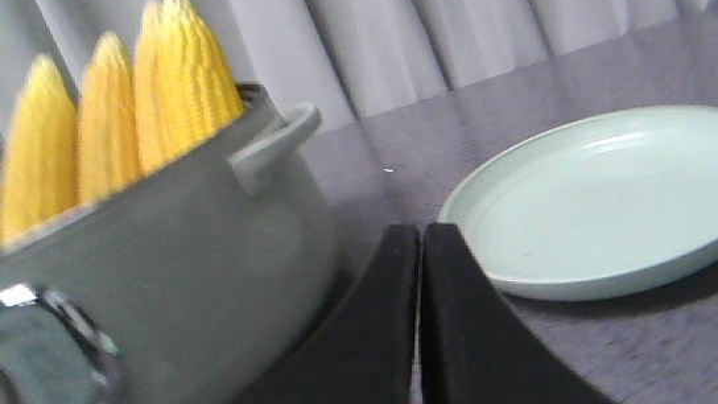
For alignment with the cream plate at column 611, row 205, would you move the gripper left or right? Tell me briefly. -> Right, as far as I can tell.
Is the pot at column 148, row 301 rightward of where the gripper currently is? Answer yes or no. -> No.
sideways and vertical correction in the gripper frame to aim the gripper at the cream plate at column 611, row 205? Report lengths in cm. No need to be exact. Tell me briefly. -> Go 12 cm right and 13 cm down.
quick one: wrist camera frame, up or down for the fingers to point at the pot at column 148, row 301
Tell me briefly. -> Camera frame says down.
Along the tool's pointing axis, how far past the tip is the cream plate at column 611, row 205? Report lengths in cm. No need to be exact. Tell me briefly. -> Roughly 25 cm ahead of the tips.
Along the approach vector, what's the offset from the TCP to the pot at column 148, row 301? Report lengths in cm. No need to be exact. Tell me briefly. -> About 16 cm.
